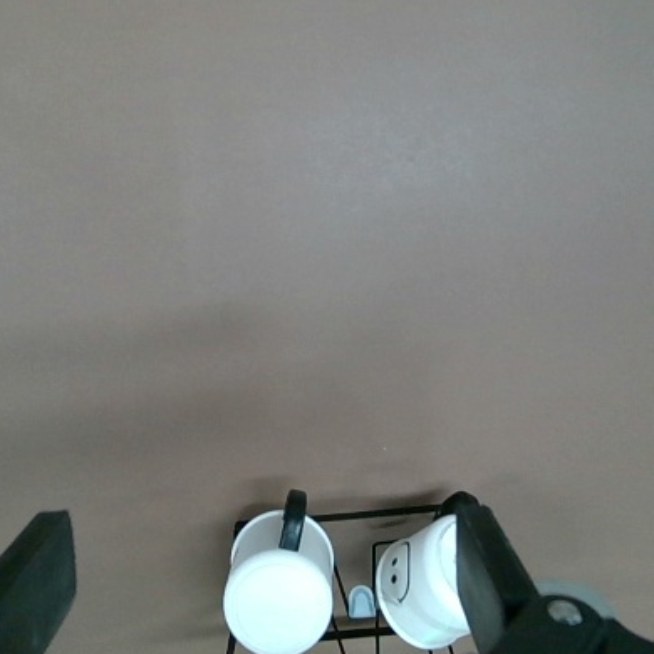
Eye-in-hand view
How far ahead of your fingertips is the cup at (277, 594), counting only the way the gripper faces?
About 13.0 inches.
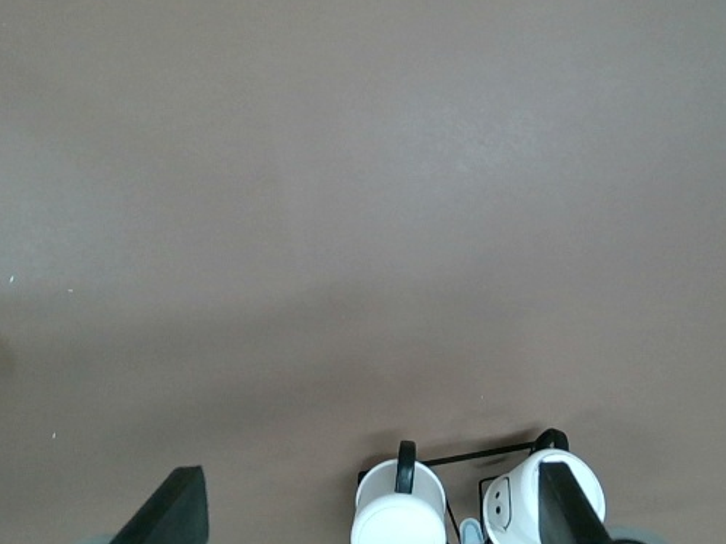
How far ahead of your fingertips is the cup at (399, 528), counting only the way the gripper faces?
About 13.0 inches.
